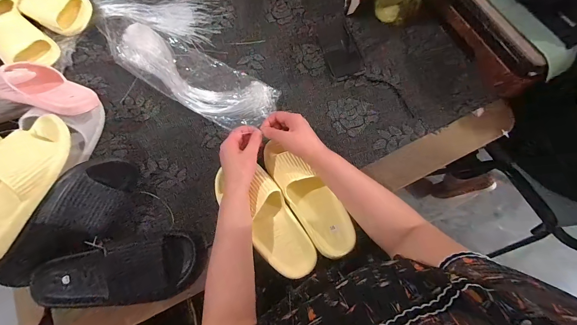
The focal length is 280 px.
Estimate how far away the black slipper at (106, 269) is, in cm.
49.6
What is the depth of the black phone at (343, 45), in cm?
65.6
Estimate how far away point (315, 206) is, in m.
0.490
